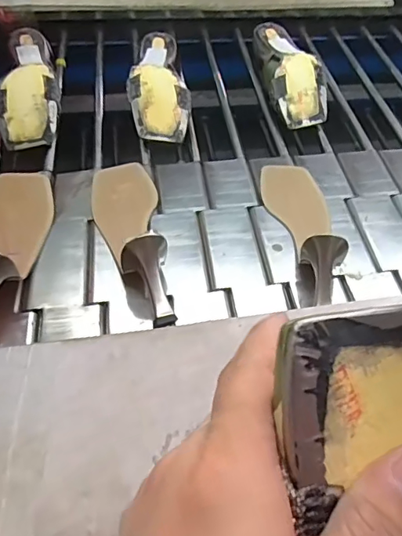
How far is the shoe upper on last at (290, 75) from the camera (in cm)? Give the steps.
Endpoints: (273, 22), (304, 128)
True span ≈ 17.3 cm
Span in pixels = √((304 - 273)² + (128 - 22)²) = 110 px
Focal length ≈ 500 px
Distance = focal length · true span / span in pixels = 500 · 17.3 / 110 = 78.6 cm
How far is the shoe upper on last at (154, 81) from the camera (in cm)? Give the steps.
Endpoints: (146, 34), (177, 143)
True span ≈ 16.6 cm
Span in pixels = √((177 - 146)² + (143 - 34)²) = 113 px
Distance = focal length · true span / span in pixels = 500 · 16.6 / 113 = 73.5 cm
